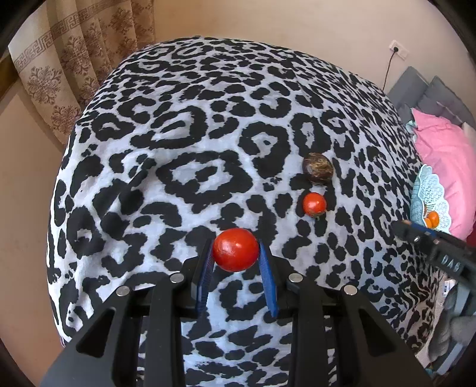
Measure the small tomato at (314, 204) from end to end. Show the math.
Physical size: about 2.8 cm
Edge pixels: (314, 192), (314, 218)
Apparent size = 218 - 192 = 26 px
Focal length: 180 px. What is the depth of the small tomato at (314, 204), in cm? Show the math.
Depth = focal length * physical size / apparent size = 180 * 2.8 / 26 = 19.4 cm
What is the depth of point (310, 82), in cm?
29.4
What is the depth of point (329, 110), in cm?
26.5
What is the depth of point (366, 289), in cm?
18.0
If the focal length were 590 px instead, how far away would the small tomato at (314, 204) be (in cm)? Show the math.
Depth = focal length * physical size / apparent size = 590 * 2.8 / 26 = 63.5 cm
